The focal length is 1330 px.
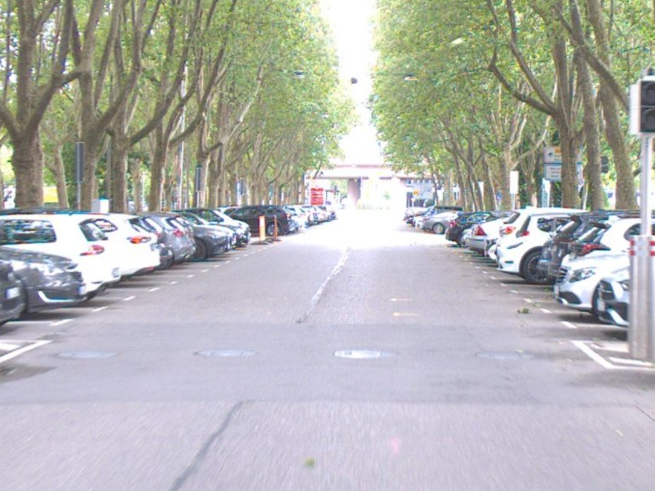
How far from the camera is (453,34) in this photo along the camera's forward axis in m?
61.5

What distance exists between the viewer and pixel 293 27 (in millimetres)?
61871

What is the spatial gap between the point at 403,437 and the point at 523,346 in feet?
20.6

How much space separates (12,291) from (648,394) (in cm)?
889

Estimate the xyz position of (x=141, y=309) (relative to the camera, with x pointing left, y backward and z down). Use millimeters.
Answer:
(2868, -20766, 934)

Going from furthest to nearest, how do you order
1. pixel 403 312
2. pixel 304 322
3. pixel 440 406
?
pixel 403 312 → pixel 304 322 → pixel 440 406

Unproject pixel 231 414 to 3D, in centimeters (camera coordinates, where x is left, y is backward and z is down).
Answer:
(71, -996, 120)

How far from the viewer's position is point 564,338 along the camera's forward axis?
1602 cm

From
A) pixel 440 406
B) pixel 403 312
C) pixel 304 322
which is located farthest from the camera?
pixel 403 312

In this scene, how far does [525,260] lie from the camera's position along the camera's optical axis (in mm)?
28895

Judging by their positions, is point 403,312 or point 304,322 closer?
point 304,322

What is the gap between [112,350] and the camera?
14.9 metres

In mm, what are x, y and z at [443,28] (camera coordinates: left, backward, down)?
(-4671, -52907, -8314)

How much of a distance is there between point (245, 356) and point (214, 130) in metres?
63.4

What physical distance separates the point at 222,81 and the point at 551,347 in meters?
58.6

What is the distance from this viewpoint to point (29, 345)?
15.6 meters

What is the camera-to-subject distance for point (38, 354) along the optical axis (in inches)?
580

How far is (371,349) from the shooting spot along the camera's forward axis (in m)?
14.8

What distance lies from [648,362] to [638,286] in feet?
2.87

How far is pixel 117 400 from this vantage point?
1091 cm

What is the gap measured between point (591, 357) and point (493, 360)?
1.12m

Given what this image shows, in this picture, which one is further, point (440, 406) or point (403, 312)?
point (403, 312)
